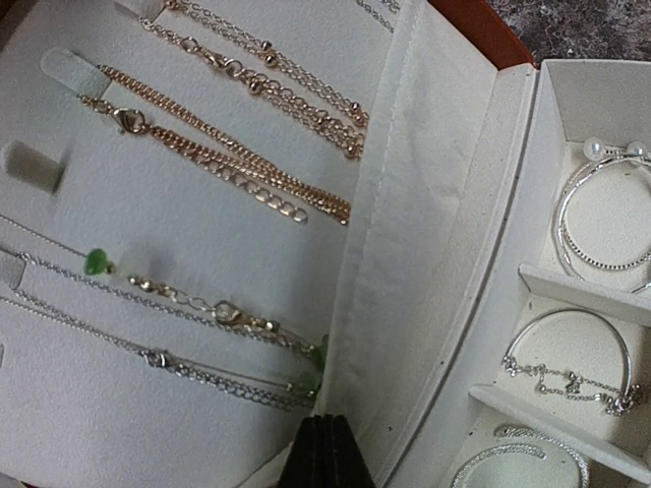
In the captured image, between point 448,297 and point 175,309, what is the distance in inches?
3.34

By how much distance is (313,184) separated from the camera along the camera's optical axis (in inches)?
3.93

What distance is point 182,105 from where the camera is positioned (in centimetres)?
8.1

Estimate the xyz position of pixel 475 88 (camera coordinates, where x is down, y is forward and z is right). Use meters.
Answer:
(-0.064, 0.123, 0.065)

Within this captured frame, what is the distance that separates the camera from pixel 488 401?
0.108m

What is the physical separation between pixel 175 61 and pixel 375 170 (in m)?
0.067

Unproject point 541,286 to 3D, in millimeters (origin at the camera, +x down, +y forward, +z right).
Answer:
(16, 119, 90)

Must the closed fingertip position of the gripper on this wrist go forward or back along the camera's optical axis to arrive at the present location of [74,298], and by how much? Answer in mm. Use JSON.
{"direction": "back", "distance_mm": 19}

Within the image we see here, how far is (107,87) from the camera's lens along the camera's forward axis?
0.233 ft

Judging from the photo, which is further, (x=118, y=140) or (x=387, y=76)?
(x=387, y=76)

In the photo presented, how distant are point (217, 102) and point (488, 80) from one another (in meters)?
0.114

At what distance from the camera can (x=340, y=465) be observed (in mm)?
67

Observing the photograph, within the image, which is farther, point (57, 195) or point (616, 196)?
point (616, 196)

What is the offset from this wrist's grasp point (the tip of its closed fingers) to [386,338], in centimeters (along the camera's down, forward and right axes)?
(-2.4, 1.7, 2.0)

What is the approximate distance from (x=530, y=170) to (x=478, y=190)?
22 mm

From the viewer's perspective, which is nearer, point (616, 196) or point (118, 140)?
point (118, 140)

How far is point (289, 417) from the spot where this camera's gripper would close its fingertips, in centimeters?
1.5

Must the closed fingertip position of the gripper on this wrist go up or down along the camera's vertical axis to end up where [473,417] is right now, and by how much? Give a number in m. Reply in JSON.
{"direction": "down", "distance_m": 0.021}

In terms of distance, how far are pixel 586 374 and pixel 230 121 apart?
0.527 feet

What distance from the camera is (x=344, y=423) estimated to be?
0.279 ft

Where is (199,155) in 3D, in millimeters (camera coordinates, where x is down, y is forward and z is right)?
(-23, 85, -30)

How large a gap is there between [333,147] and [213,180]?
37 mm

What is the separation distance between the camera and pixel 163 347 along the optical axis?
0.278 feet

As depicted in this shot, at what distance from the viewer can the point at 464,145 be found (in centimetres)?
12.2

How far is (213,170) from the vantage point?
0.284ft
